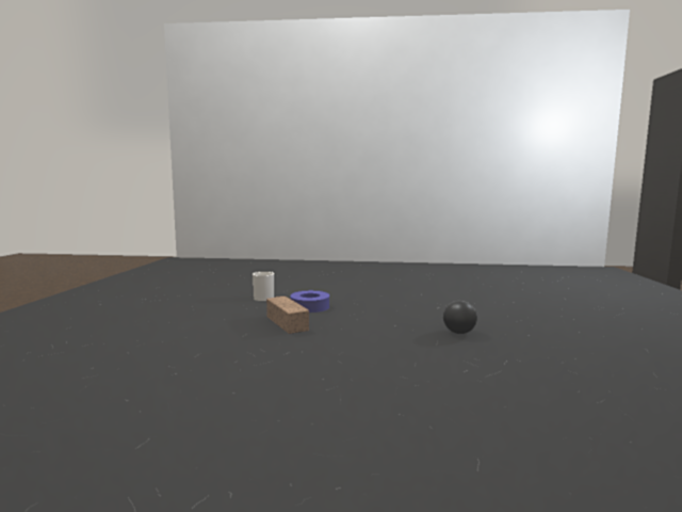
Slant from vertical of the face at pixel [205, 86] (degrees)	0°
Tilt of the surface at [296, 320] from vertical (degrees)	0°
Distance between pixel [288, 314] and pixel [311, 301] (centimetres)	10.1 cm
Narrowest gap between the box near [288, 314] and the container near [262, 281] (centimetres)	8.9 cm
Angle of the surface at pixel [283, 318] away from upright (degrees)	1°
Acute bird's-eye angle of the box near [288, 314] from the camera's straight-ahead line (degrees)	28°
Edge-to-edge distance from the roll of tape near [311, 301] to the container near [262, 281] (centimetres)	5.1 cm
